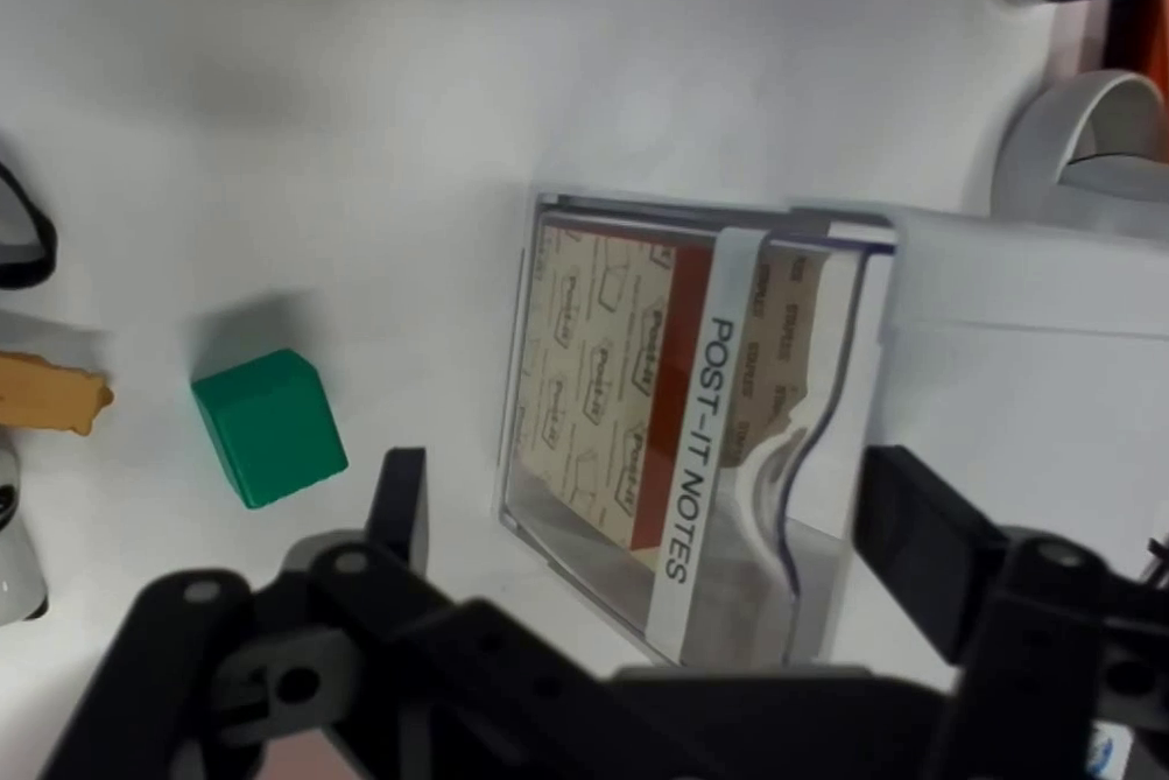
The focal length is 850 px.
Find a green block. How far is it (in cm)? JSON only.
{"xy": [262, 402], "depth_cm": 22.2}
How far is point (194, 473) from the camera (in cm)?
24.6
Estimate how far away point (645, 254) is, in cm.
21.4
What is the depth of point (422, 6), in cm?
24.4
